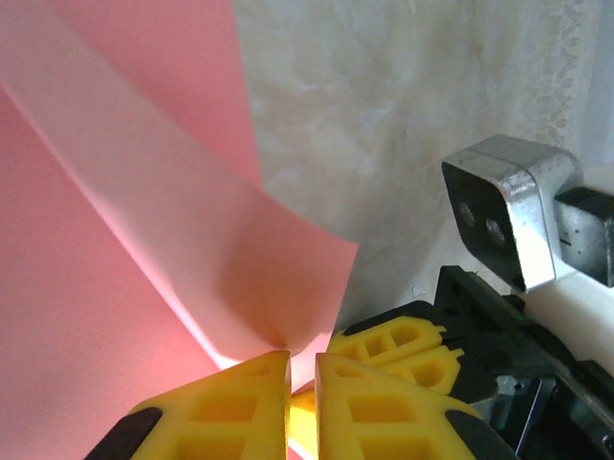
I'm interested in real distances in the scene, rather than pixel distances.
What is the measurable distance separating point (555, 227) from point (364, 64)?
0.097m

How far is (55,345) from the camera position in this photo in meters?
0.087

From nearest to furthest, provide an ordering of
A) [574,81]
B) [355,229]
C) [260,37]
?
[260,37] < [355,229] < [574,81]

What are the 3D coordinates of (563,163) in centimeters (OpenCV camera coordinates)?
(6.8, -1.8, 9.6)

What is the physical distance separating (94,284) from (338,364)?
2.43 inches

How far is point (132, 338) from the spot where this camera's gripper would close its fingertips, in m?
0.047

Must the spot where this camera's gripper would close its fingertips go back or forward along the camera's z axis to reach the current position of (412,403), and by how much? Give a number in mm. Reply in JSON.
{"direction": "back", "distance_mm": 27}

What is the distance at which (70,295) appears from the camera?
88 millimetres

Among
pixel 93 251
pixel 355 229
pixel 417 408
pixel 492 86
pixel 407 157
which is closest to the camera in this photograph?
pixel 417 408

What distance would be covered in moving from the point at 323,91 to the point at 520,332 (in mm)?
112

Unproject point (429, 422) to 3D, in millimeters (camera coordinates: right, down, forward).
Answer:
(21, 30, 60)

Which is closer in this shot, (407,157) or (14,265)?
(14,265)

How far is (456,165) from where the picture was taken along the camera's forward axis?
123 millimetres

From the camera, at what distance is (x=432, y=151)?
205 millimetres

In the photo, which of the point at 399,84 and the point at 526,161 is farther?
the point at 399,84

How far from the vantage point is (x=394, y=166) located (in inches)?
7.10

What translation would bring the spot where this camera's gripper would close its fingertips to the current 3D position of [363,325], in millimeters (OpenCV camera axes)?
(25, 4, 64)

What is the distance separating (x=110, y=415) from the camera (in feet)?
0.324

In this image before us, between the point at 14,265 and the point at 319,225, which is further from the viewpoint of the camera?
the point at 319,225

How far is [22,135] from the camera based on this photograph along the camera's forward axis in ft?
0.255

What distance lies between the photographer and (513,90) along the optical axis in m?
0.286

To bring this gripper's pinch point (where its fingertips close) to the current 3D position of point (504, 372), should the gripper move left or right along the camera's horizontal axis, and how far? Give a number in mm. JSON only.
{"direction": "right", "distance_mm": 63}

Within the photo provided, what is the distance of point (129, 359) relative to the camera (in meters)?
0.100

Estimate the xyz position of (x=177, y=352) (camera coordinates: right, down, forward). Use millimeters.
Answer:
(-36, 35, 110)

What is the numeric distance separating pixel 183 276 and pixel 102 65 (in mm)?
52

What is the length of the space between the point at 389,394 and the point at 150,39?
0.322 feet

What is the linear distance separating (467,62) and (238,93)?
6.76 inches
